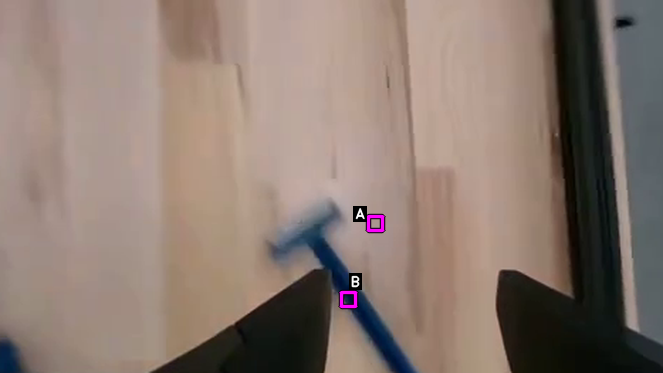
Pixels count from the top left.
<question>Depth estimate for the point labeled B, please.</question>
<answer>Roughly 243mm.</answer>
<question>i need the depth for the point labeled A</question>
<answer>Roughly 251mm.</answer>
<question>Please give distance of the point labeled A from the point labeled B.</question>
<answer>Roughly 44mm.</answer>
